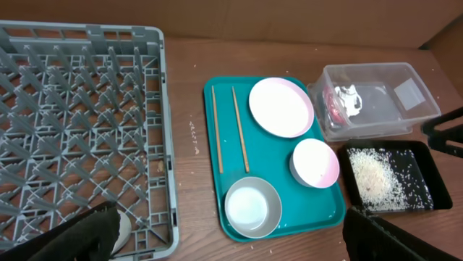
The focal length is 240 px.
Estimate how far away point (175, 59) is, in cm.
65.3
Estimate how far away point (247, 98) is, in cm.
64.2
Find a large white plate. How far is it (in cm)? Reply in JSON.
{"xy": [280, 104], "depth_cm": 65.2}
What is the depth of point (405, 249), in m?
0.063
